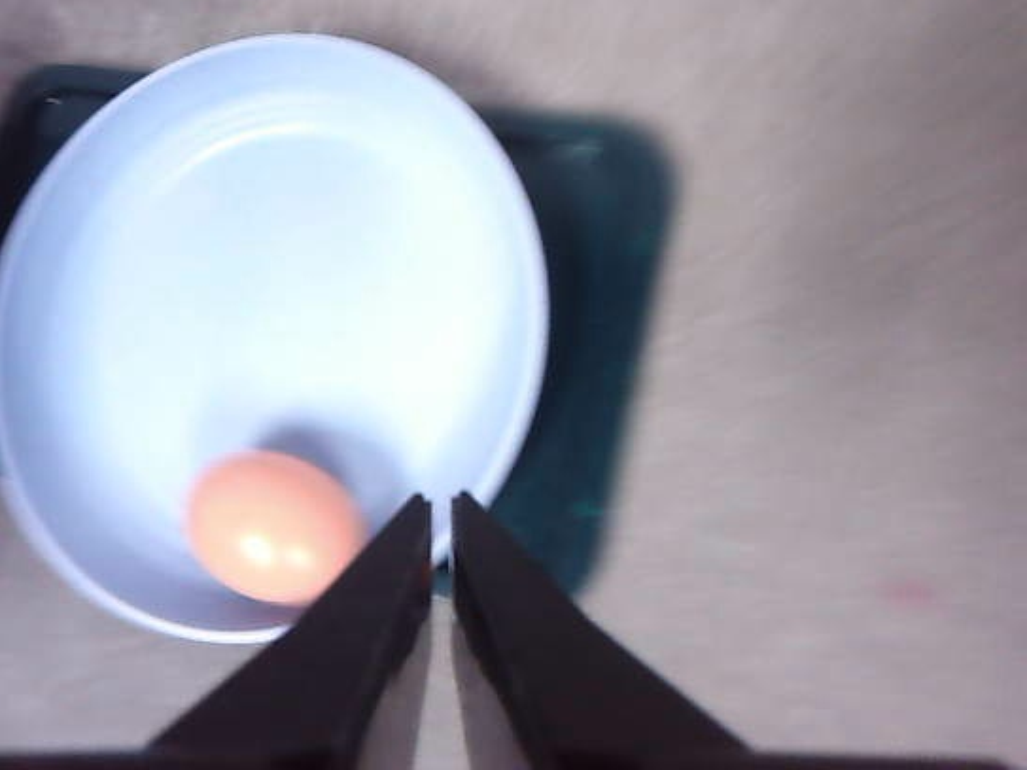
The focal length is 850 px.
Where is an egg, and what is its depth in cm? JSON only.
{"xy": [277, 528], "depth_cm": 25.1}
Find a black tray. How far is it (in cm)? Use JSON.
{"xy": [596, 178], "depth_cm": 28.1}
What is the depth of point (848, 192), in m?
0.263
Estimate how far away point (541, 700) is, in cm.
7.2
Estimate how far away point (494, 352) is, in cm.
27.1
